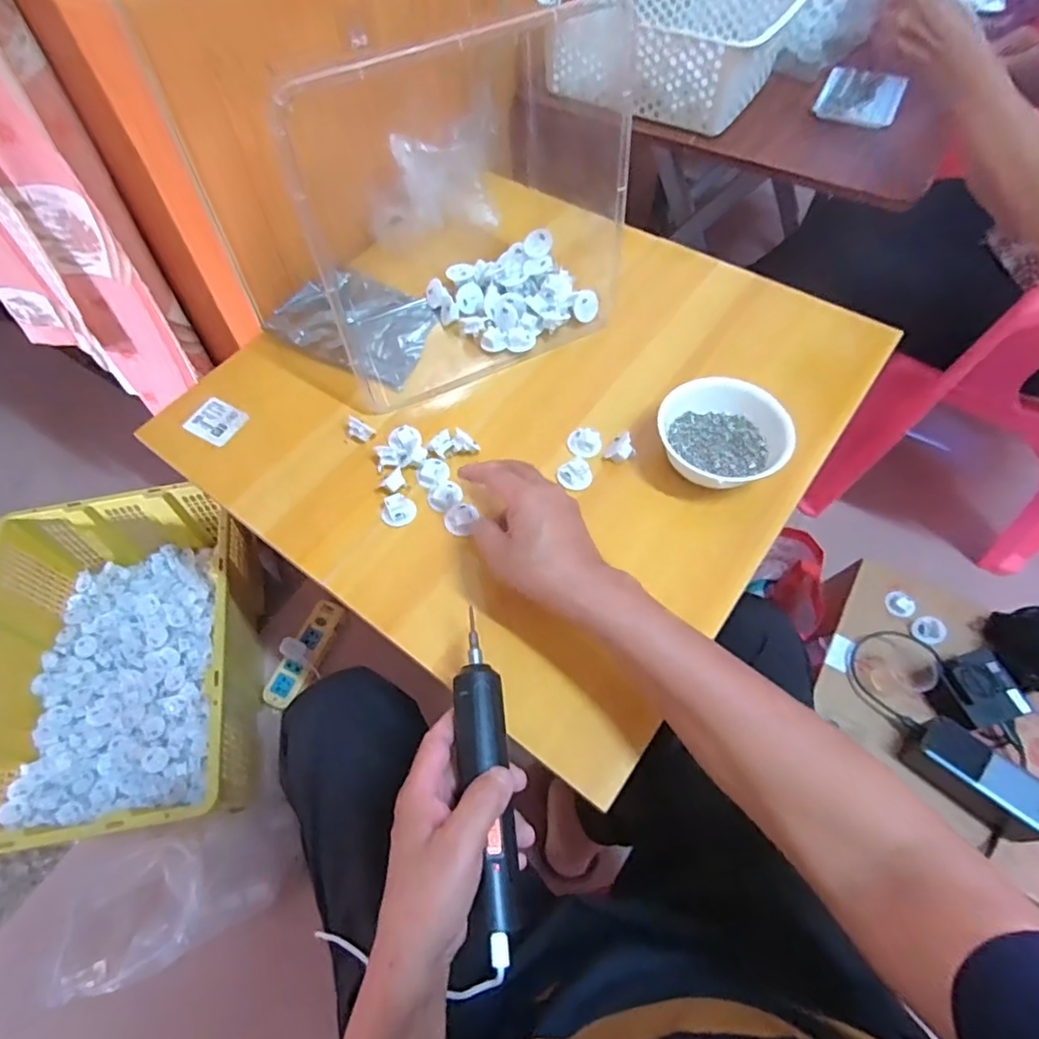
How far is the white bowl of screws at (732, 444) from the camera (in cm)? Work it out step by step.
Edges: (657, 431), (796, 431)
True size: about 13.0 cm
Size in pixels = 796 - 657 = 139 px
Focal length: about 600 px
Depth = focal length * true size / size in pixels = 600 * 13.0 / 139 = 56.1 cm
